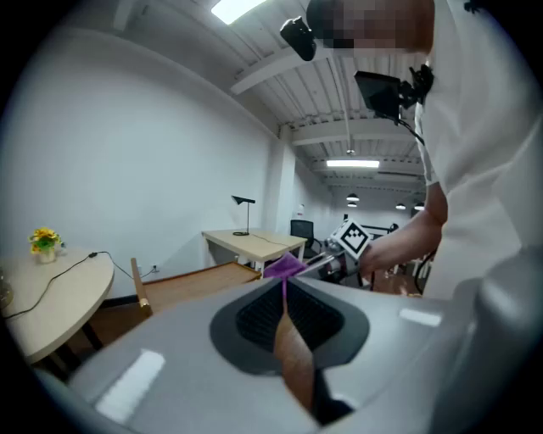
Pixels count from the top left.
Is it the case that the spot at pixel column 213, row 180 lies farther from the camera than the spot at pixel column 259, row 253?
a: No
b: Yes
b
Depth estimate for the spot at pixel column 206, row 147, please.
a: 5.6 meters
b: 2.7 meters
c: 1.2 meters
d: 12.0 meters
c
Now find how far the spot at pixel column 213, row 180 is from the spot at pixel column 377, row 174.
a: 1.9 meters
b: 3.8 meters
b
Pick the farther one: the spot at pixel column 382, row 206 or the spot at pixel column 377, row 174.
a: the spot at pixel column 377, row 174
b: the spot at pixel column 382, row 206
b
